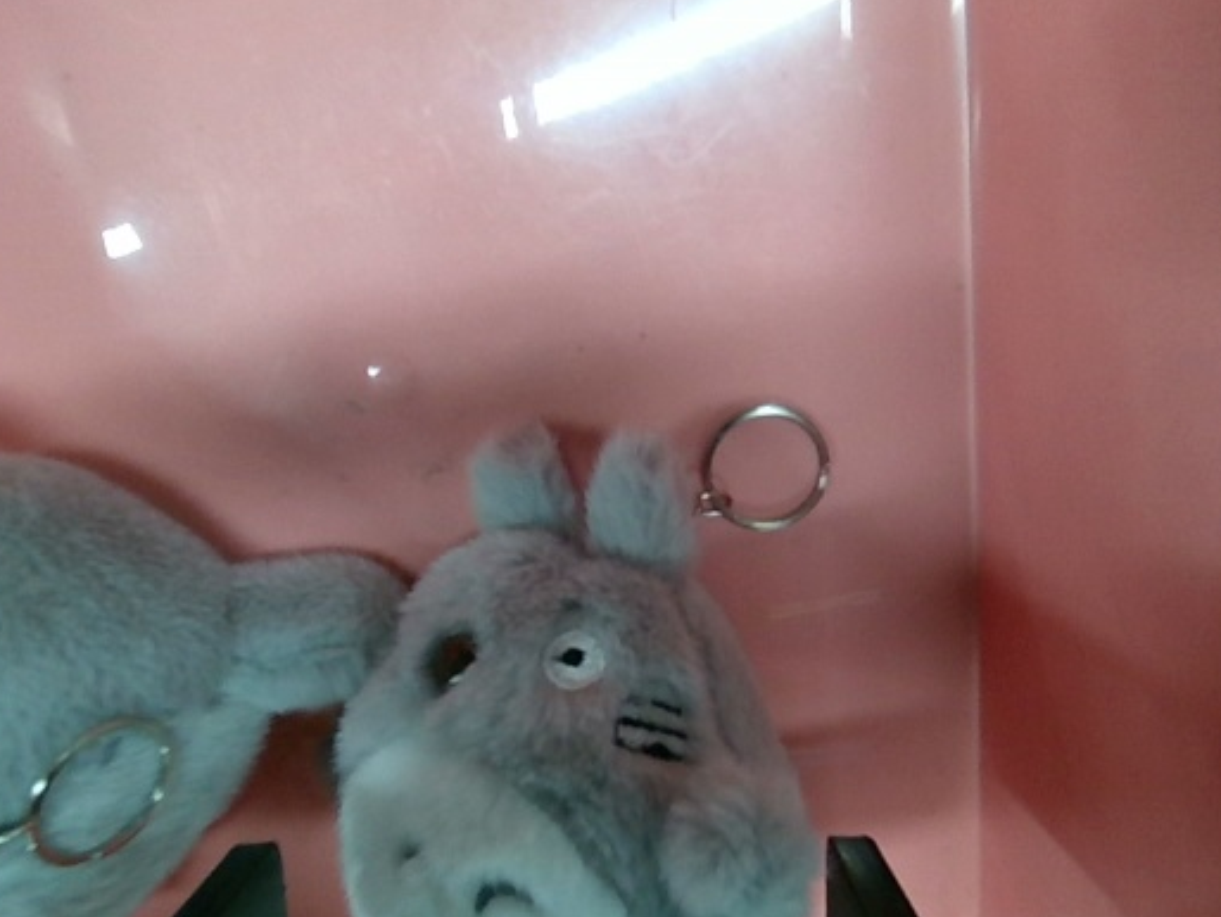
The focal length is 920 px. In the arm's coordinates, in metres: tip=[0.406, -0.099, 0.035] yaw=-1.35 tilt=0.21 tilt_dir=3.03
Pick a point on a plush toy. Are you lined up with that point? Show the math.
Plush toy: at (580, 849)
Spot straight below the gripper: (555, 856)
Offset right in the picture ≈ 0.008 m
Offset up in the picture ≈ 0.022 m
Picture right, in the arm's axes = (cos(yaw), sin(yaw)) = (cos(-1.35), sin(-1.35)) = (0.219, -0.976)
Picture up, in the arm's axes = (-sin(yaw), cos(yaw)) = (0.976, 0.219)
Move = offset right × picture right + offset up × picture up = 0.008 × (0.219, -0.976) + 0.022 × (0.976, 0.219) = (0.023, -0.003) m
New position = tip + move = (0.406, -0.099) + (0.023, -0.003) = (0.429, -0.102) m
Length of the move = √(0.023² + (-0.003)²) = 0.023 m
Lined up (within 0.02 m)? 0.023 ≥ 0.02, so no
